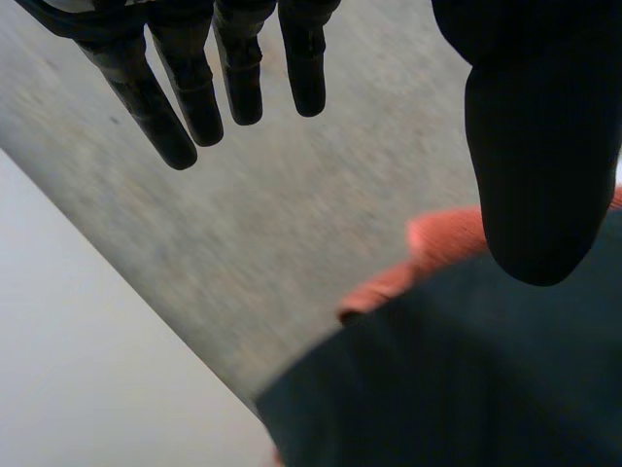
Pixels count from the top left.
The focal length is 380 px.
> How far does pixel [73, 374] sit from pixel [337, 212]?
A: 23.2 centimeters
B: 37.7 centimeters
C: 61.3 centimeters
B
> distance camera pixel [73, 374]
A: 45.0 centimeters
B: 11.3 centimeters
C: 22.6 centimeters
A
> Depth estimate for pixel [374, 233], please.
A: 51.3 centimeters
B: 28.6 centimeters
A
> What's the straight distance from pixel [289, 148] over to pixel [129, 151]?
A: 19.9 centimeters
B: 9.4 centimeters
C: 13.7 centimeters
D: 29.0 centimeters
A
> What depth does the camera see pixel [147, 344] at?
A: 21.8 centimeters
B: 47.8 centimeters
B
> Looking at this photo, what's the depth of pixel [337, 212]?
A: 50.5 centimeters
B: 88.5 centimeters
A
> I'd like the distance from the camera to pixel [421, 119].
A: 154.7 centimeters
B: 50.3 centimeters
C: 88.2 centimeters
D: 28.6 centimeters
B
